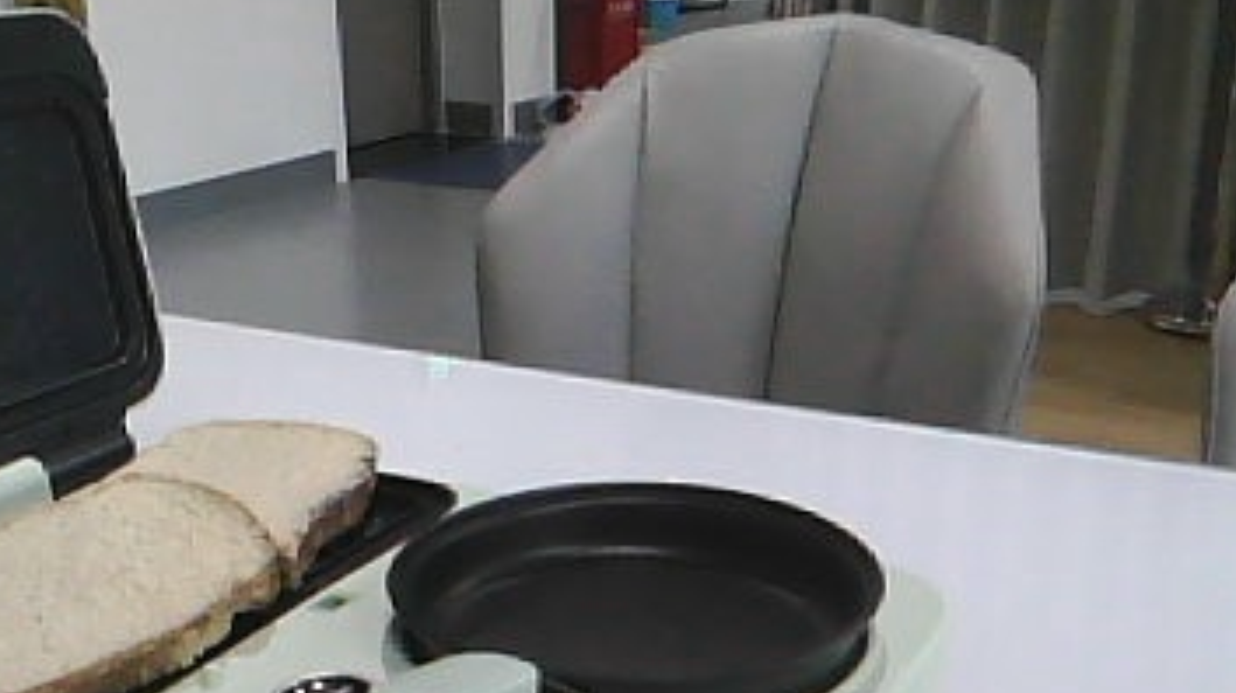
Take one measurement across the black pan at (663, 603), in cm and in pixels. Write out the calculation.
Real size ≈ 15.5 cm
Edges: (393, 607), (873, 607)
Size in the image = 873 - 393 = 480 px
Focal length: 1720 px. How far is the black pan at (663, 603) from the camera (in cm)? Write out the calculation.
Depth = focal length * real size / size in the image = 1720 * 15.5 / 480 = 55.5 cm
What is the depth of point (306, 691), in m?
0.491
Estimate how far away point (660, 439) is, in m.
0.935
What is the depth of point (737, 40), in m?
1.449
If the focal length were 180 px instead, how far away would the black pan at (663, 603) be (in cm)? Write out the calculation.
Depth = focal length * real size / size in the image = 180 * 15.5 / 480 = 5.8 cm
